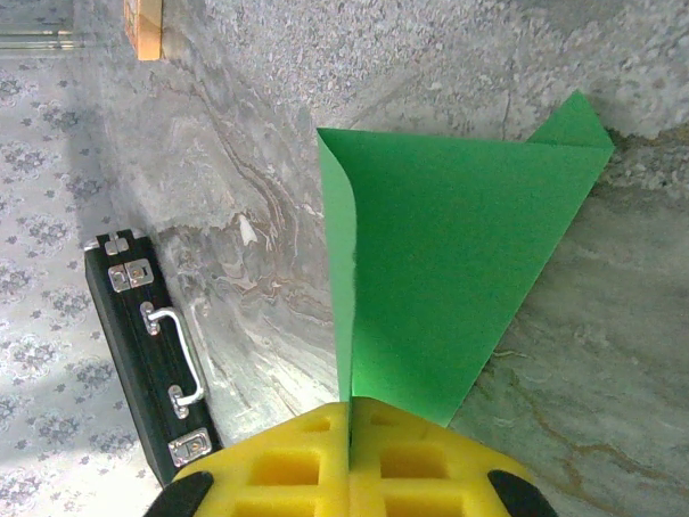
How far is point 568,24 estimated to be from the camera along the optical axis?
84 mm

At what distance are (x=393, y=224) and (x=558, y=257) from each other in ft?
0.125

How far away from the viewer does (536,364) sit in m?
0.113

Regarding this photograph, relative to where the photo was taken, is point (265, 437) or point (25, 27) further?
point (25, 27)

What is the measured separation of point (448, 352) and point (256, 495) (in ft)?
0.233

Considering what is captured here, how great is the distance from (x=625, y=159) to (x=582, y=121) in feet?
0.035

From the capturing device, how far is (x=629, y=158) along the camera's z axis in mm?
82

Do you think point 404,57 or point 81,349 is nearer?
point 404,57

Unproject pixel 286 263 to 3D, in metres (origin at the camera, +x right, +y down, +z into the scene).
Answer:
(-0.029, 0.002, 0.220)

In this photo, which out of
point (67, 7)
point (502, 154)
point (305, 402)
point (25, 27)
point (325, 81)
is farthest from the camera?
point (25, 27)

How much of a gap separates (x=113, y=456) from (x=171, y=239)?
0.457 metres

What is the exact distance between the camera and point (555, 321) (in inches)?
4.13

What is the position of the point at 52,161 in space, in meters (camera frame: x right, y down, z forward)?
(-0.453, -0.151, 0.684)

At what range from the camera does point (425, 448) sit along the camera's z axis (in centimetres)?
7.1

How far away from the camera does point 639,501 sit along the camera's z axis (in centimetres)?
10.0

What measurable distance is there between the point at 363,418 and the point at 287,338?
0.555 feet

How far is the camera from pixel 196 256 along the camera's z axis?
36.1 cm

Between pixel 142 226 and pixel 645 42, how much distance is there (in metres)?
0.538

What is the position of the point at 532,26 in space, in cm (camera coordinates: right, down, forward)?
(3.8, -4.7, 9.0)

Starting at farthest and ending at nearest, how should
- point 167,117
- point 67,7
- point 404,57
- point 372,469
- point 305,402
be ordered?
1. point 67,7
2. point 167,117
3. point 305,402
4. point 404,57
5. point 372,469

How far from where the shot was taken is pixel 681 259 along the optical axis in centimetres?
8.0

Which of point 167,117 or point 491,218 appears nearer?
point 491,218

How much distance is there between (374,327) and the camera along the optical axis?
0.114 metres
